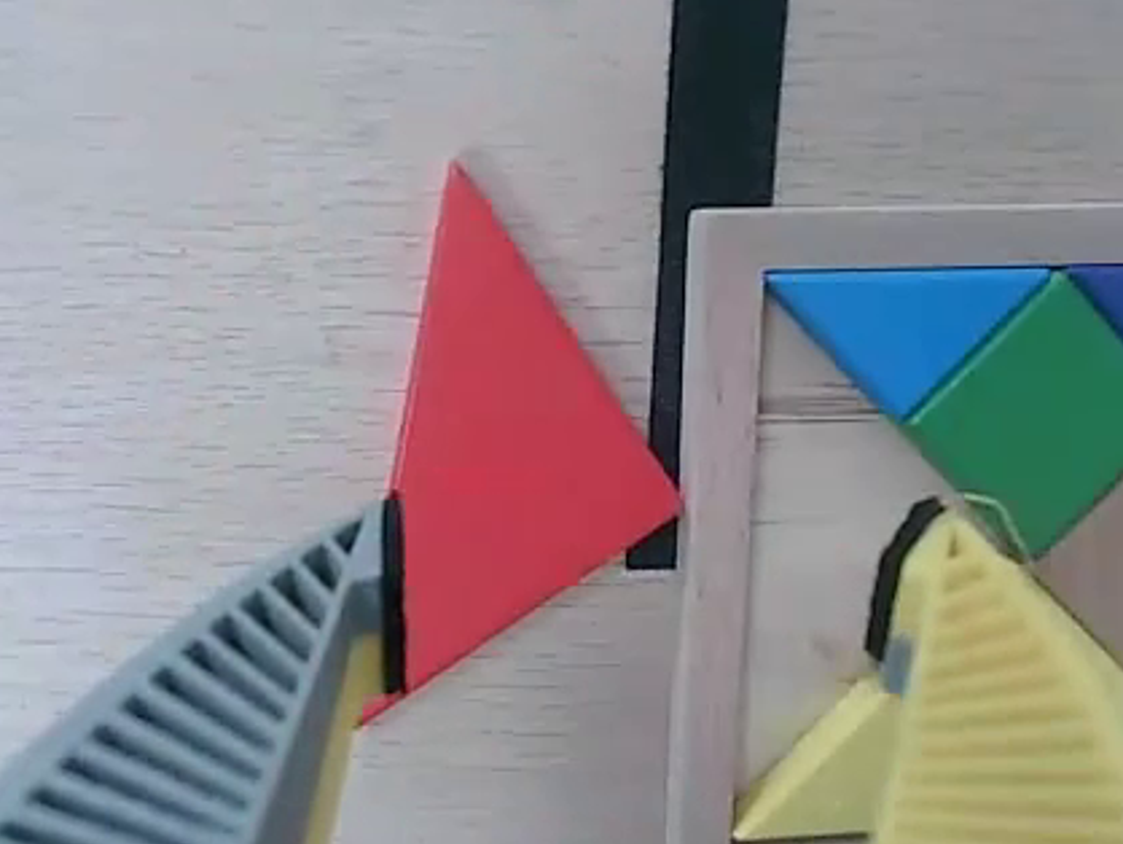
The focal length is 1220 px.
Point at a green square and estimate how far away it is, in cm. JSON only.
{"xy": [1049, 409], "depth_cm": 20.4}
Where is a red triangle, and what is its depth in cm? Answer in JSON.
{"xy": [530, 479], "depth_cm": 20.4}
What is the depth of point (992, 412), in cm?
20.4
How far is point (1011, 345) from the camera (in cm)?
20.2
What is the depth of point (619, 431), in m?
0.204
